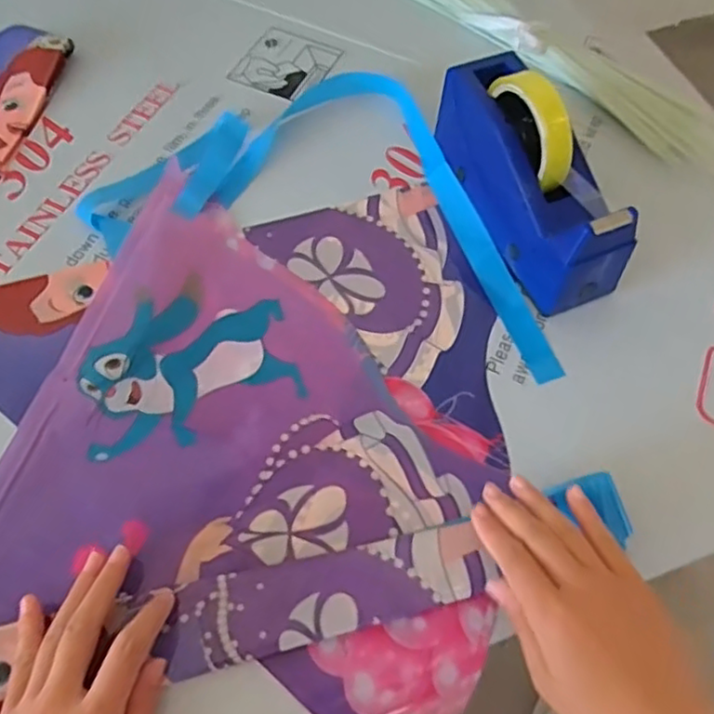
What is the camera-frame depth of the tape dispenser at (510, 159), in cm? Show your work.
Opposite edges: (461, 64), (608, 294)
True span across the view ≈ 21.6 cm
Span in pixels = √((608 − 461)² + (294 − 64)²) = 273 px
Focal length ≈ 660 px
Depth = focal length × true span / span in pixels = 660 × 21.6 / 273 = 52.2 cm
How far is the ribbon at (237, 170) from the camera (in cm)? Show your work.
Opposite edges: (74, 206), (553, 350)
True span across the view ≈ 43.6 cm
Span in pixels = √((553 − 74)² + (350 − 206)²) = 500 px
Depth = focal length × true span / span in pixels = 660 × 43.6 / 500 = 57.6 cm
